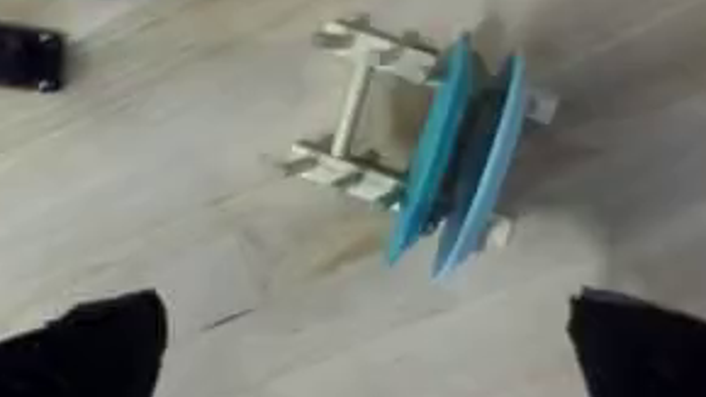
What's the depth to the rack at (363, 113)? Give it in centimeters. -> Approx. 48.6 cm
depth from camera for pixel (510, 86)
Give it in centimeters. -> Approx. 37.1 cm
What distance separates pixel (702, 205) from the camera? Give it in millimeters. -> Approx. 454 mm
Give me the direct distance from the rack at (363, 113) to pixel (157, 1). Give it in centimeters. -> Approx. 13.4 cm
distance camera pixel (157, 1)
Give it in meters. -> Approx. 0.506 m
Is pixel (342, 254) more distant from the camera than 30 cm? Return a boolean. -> True
